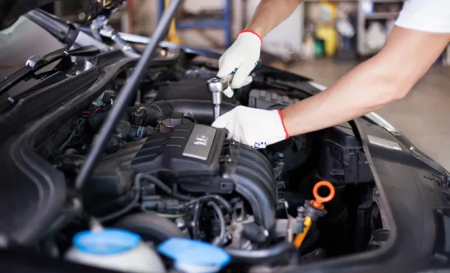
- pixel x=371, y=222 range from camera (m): 1.8
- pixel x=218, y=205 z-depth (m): 1.5
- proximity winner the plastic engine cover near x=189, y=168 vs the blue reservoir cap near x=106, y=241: blue reservoir cap
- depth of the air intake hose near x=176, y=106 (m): 2.1
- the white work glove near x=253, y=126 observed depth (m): 1.8
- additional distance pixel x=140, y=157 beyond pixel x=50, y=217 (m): 0.3
